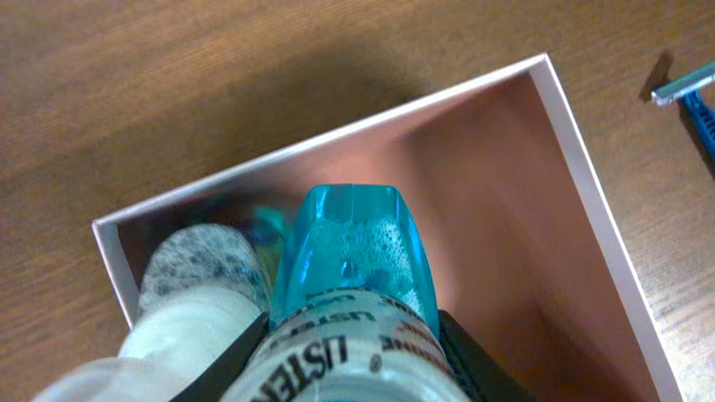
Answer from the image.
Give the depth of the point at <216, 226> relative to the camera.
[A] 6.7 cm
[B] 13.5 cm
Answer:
[B] 13.5 cm
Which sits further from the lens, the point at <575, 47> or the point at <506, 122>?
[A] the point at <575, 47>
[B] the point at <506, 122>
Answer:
[A] the point at <575, 47>
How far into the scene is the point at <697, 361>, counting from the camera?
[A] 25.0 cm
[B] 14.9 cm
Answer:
[A] 25.0 cm
